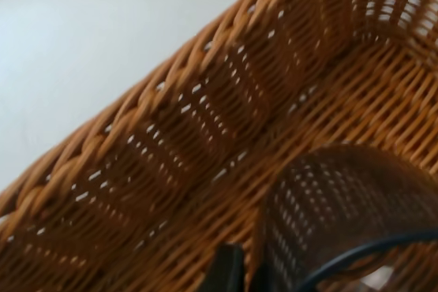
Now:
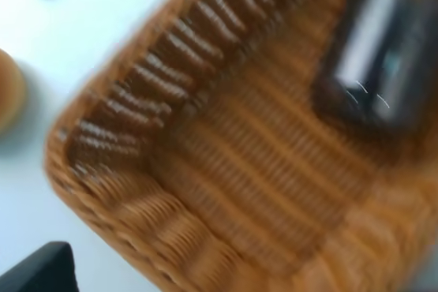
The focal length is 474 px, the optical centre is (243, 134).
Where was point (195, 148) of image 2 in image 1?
out of view
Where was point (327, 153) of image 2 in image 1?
out of view
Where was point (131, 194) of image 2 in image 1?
out of view
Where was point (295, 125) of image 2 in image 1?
out of view
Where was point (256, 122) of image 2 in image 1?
out of view
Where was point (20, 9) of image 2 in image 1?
out of view
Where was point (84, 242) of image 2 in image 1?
out of view
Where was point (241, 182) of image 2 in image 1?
out of view
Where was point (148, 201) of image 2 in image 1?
out of view
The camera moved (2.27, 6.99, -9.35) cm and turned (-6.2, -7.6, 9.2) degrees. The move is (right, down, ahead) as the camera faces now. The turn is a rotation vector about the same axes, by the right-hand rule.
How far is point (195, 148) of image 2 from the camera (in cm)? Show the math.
In image 1: out of view, so can't triangulate
Estimated depth ≈ 30.4 cm
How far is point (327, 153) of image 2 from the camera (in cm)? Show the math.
In image 1: out of view, so can't triangulate
Estimated depth ≈ 29.6 cm
